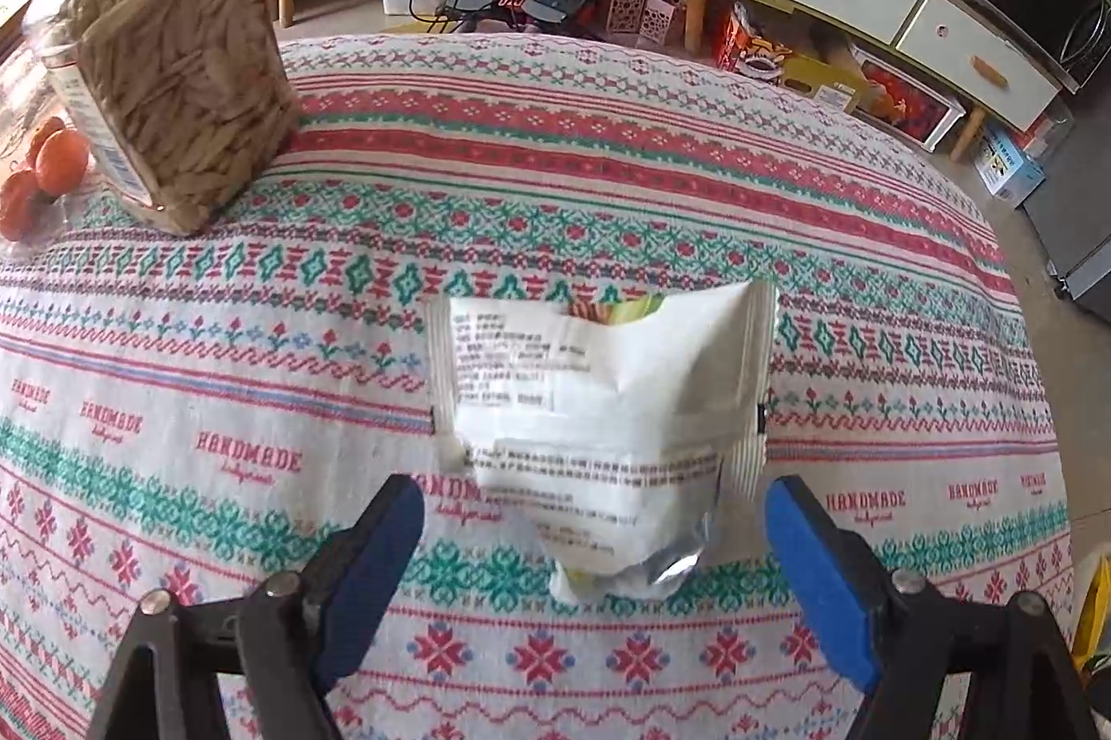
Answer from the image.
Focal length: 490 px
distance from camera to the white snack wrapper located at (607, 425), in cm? 11.3 cm
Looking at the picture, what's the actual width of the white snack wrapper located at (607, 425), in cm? 9.1 cm
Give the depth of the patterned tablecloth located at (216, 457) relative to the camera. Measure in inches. 4.6 in
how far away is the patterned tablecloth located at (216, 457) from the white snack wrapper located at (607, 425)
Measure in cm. 12.2 cm
